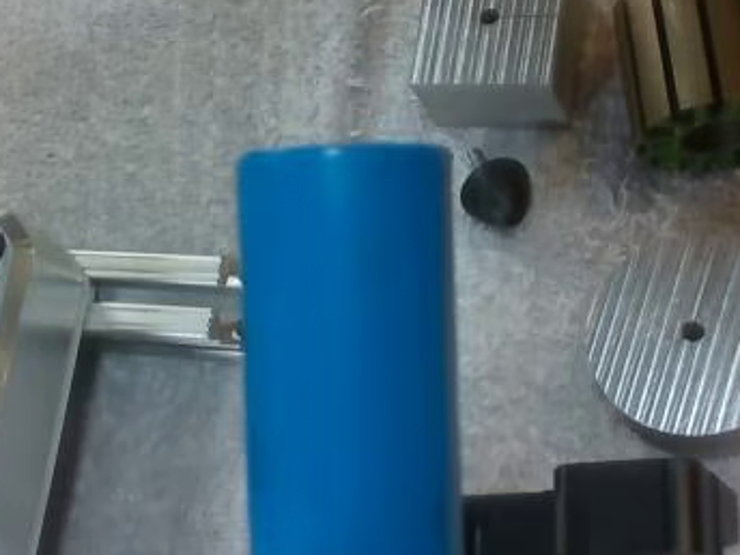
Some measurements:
Query: If I'm looking through this camera, how far away is point (22,379)? Answer in cm.
Result: 33.6 centimeters
Query: Point (706,373) vs point (282,319): is the first one nearer the camera? (Y/N)
Result: N
Query: is point (205,517) further away than 20 centimeters from cam
(Y/N)
Result: Y
